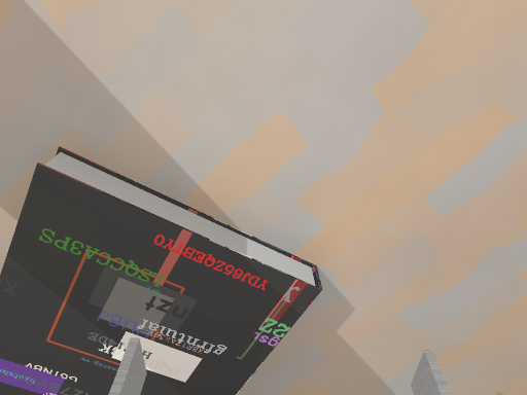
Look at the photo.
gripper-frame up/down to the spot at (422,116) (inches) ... up by 2.4
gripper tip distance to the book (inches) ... 3.5
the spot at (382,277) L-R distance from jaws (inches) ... right by 2.4
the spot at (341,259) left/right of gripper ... right
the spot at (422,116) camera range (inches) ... 6.9
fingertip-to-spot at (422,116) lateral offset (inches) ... right by 2.6
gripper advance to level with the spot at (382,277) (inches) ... 3.1
